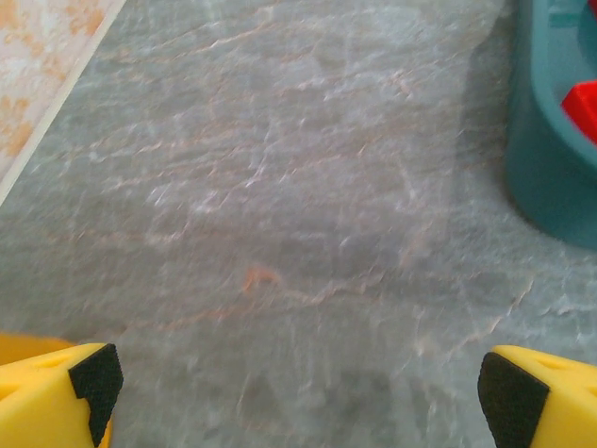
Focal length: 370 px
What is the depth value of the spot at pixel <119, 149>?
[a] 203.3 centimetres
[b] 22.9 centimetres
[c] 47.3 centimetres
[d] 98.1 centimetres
[b]
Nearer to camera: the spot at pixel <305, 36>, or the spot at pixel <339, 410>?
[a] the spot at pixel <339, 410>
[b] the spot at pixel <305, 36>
[a]
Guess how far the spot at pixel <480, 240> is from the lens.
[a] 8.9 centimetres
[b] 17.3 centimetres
[b]
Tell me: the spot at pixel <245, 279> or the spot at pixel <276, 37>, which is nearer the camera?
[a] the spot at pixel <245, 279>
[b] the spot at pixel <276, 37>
[a]
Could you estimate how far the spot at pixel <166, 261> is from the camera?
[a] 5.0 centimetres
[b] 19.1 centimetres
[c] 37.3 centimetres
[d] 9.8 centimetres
[b]
